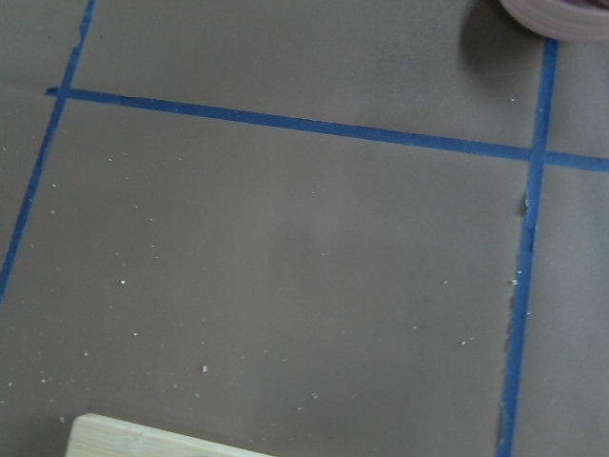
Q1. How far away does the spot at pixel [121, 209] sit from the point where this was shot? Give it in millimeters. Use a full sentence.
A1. The spot at pixel [121, 209] lies at roughly 370 mm from the camera.

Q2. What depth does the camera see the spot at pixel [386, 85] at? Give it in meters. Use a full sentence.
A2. Looking through the camera, the spot at pixel [386, 85] is about 0.354 m away.

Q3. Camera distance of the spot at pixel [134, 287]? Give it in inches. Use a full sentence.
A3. The camera is separated from the spot at pixel [134, 287] by 14.0 in.

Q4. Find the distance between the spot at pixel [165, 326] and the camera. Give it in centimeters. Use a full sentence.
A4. The spot at pixel [165, 326] is at a depth of 34.5 cm.

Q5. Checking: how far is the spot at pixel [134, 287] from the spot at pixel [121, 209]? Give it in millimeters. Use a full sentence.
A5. The spot at pixel [121, 209] lies at a distance from the spot at pixel [134, 287] of about 67 mm.

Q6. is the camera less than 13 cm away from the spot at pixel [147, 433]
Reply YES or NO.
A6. NO.

